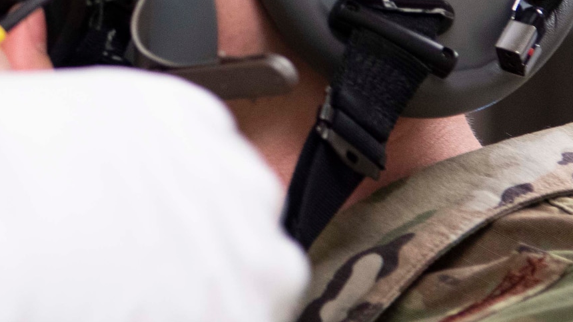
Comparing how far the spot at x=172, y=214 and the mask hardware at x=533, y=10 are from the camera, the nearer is the spot at x=172, y=214.
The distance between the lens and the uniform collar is 74.9 cm.
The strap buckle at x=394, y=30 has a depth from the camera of 73.8 cm.
